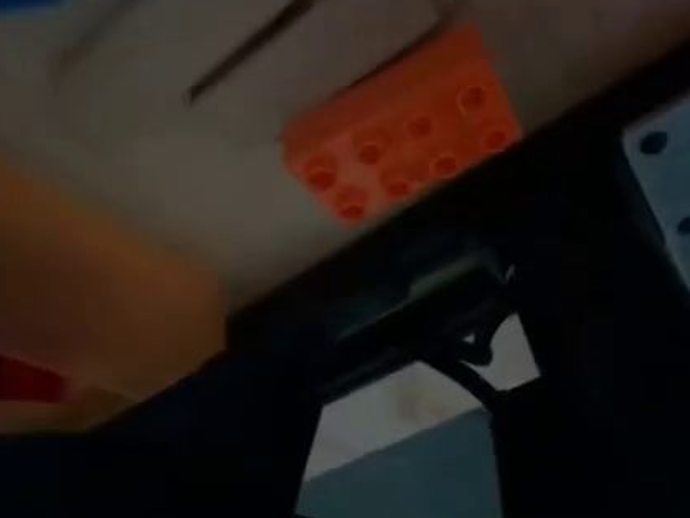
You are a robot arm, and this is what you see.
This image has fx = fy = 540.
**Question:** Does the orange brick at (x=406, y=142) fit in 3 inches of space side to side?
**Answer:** Yes

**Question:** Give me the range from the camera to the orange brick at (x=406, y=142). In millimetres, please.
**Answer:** The orange brick at (x=406, y=142) sits 153 millimetres from the camera.

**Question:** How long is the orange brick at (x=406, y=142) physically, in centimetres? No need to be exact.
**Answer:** Based on the photo, the length of the orange brick at (x=406, y=142) is estimated at 6 centimetres.

